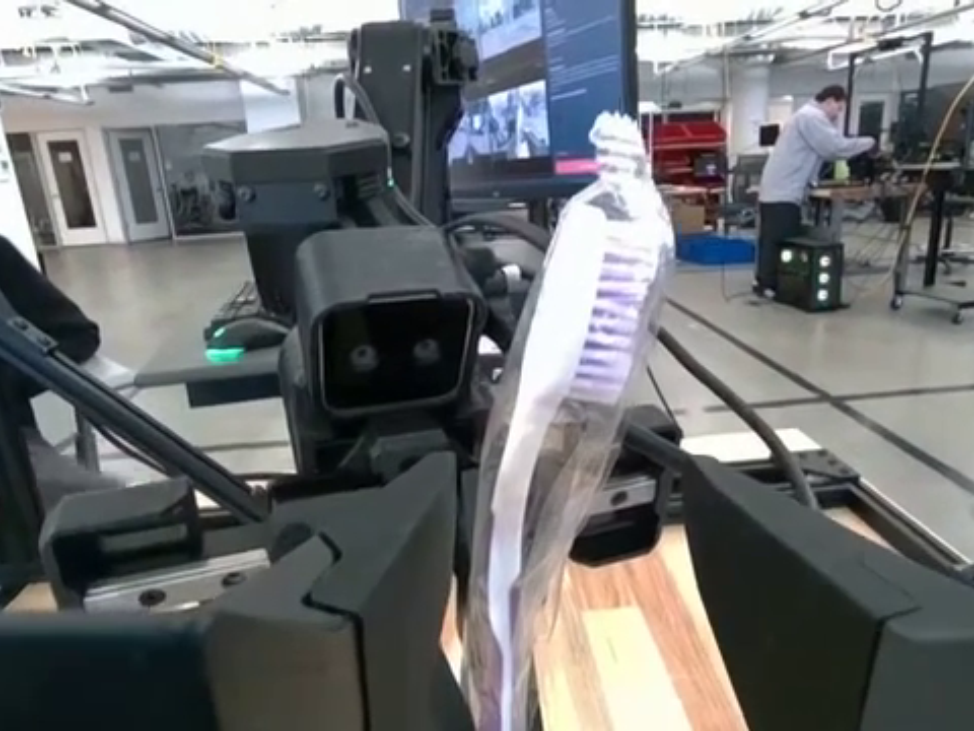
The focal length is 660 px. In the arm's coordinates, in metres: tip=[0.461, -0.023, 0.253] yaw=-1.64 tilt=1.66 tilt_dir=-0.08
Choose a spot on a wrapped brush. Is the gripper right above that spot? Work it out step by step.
Wrapped brush: at (581, 348)
Where the gripper would land: (570, 480)
Gap right in the picture ~ 0.002 m
Gap up in the picture ~ -0.001 m
Picture right, in the arm's axes = (cos(yaw), sin(yaw)) = (cos(-1.64), sin(-1.64)) = (-0.069, -0.998)
Picture up, in the arm's axes = (-sin(yaw), cos(yaw)) = (0.998, -0.069)
Move = gap right * picture right + gap up * picture up = 0.002 * (-0.069, -0.998) + (-0.001) * (0.998, -0.069) = (-0.001, -0.002) m
New position = tip + move = (0.461, -0.023) + (-0.001, -0.002) = (0.460, -0.025) m
Length of the move = sqrt((-0.001)**2 + (-0.002)**2) = 0.002 m
Lined up (within 0.02 m)? 0.002 < 0.02, so yes
